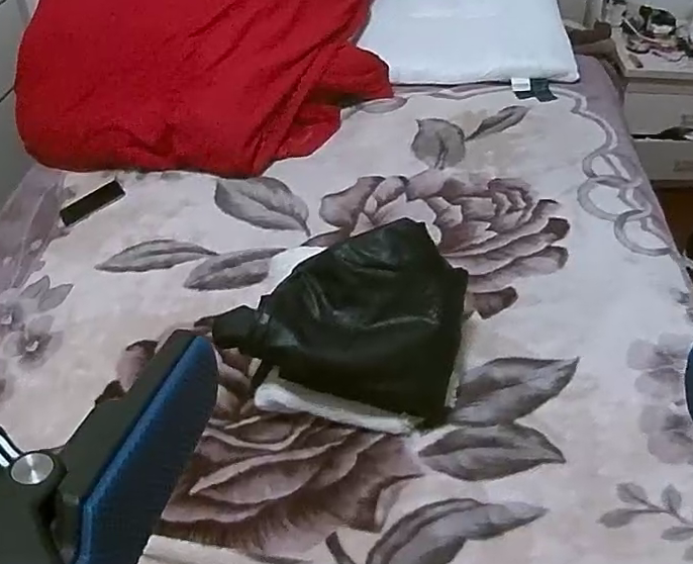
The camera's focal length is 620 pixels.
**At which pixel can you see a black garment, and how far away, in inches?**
x=370, y=311, 33 inches

